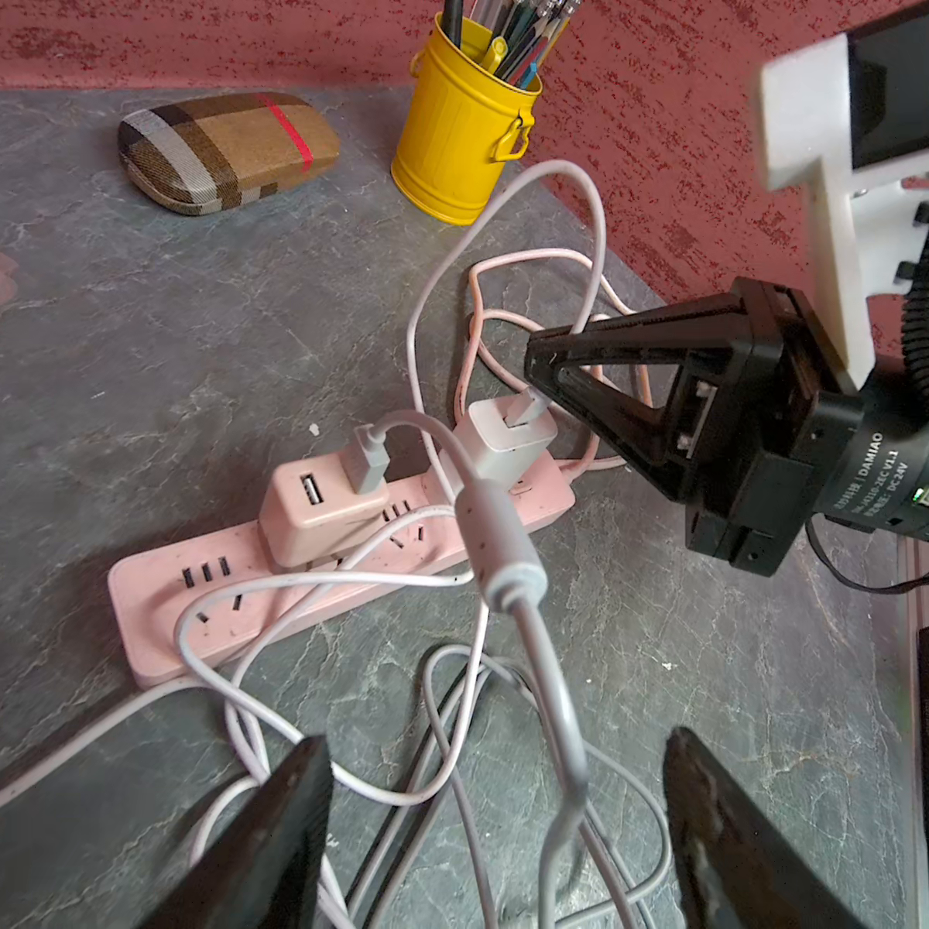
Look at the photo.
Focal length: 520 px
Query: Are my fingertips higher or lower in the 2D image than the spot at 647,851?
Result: Higher
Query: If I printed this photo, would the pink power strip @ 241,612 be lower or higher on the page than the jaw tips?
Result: Higher
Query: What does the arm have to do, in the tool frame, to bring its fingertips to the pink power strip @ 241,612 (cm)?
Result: Left: 9.8 centimeters / down: 5.1 centimeters / forward: 9.1 centimeters
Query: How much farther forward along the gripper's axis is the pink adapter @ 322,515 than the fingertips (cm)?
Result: ~9.6 centimeters
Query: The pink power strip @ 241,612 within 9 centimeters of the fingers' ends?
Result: Nope
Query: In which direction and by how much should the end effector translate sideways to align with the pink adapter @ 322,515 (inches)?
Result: Left: 2.4 inches
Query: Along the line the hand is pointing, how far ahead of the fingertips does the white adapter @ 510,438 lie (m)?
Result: ~0.149 meters
